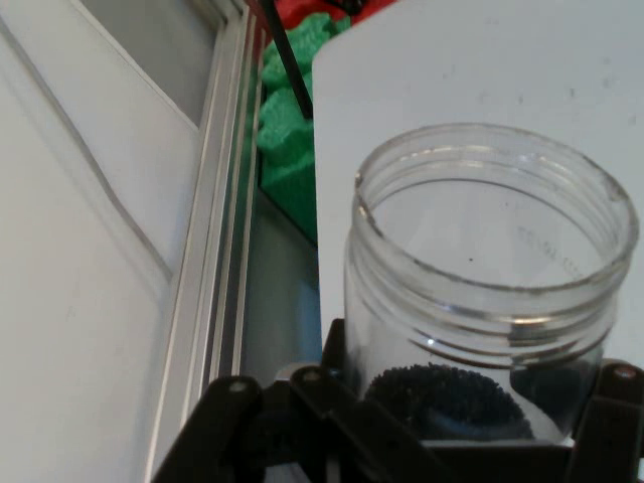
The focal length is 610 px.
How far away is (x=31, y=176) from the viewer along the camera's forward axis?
0.561 m

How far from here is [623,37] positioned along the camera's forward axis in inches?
18.65

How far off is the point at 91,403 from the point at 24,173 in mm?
214

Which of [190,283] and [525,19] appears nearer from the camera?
[525,19]

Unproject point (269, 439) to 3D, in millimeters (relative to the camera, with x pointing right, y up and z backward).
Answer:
(-11, -43, -132)

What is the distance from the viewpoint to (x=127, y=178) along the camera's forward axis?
0.672 meters

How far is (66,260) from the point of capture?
0.558 meters

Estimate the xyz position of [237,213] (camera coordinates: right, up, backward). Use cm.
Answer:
(-9.5, 3.2, -68.6)

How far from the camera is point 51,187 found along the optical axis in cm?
57.6

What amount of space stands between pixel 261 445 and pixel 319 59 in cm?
64.3

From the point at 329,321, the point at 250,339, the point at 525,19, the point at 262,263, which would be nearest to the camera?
the point at 329,321

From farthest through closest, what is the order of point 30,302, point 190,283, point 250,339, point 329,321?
point 250,339 → point 190,283 → point 30,302 → point 329,321

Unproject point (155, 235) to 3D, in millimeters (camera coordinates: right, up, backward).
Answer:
(-183, 7, -672)

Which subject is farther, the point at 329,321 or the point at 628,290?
the point at 329,321

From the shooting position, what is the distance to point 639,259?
1.182ft

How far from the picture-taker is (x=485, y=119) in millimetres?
501

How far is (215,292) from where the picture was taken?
585mm

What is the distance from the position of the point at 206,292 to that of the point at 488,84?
0.319 m

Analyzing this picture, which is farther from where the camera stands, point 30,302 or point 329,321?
point 30,302

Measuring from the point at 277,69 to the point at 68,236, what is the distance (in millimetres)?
432

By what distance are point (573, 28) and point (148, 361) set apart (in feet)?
1.585

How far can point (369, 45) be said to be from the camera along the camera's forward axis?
677mm

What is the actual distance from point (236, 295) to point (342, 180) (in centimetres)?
16.4
